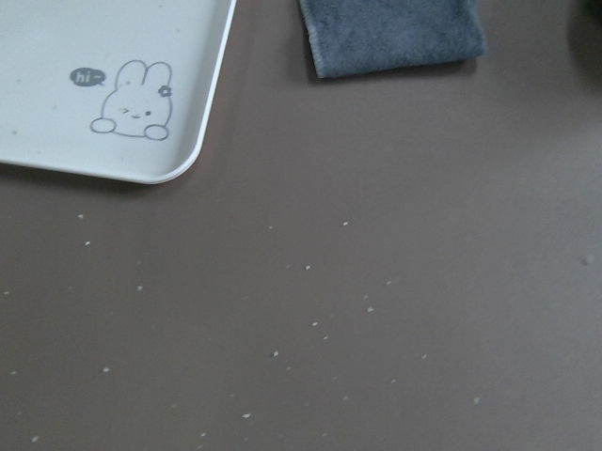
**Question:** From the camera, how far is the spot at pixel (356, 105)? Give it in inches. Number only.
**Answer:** 12.5

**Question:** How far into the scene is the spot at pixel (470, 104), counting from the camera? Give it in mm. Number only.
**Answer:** 312

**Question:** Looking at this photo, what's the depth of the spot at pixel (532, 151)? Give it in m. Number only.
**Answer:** 0.301

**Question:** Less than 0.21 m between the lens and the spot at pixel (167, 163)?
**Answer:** no

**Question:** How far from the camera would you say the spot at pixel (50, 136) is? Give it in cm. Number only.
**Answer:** 32.2

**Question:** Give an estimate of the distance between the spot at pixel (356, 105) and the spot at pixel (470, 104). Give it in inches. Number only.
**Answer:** 3.2

